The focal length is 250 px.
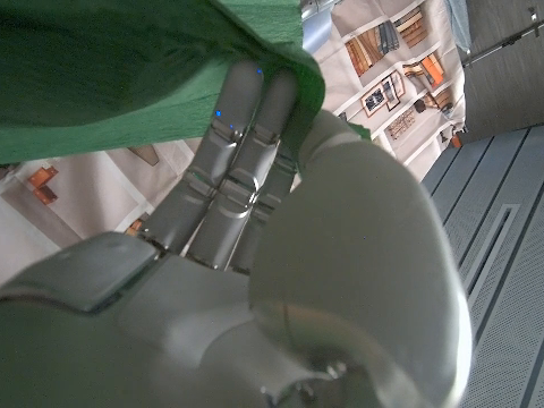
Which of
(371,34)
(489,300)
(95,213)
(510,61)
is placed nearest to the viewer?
(95,213)

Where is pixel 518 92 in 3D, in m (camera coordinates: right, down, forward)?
(1.560, -0.650, 1.614)

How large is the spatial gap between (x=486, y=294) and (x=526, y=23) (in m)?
1.376

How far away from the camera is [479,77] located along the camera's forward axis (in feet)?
5.481

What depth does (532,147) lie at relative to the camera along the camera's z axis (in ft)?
5.270

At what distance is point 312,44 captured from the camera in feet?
1.173

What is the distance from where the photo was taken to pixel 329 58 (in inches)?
30.68

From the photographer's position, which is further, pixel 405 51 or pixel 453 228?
pixel 453 228

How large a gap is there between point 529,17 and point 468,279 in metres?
1.342

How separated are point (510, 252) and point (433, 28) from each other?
1072 millimetres

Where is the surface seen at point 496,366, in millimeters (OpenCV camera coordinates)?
(913, 612, 1000)

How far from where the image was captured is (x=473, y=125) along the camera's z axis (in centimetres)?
187.7

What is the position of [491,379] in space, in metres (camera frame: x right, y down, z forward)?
(0.876, 0.648, 0.983)

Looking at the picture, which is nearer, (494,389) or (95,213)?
(95,213)

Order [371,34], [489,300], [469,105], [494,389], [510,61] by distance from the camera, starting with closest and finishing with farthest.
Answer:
[371,34], [494,389], [489,300], [510,61], [469,105]

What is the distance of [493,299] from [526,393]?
0.361 m

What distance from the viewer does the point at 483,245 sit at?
53.67 inches

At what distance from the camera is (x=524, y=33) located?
1431 mm

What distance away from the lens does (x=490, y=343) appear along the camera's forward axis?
1.062m

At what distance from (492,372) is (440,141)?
889 mm

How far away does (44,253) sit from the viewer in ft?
1.663

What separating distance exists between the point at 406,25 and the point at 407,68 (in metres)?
0.133

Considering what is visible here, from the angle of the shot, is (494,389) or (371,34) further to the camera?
(494,389)
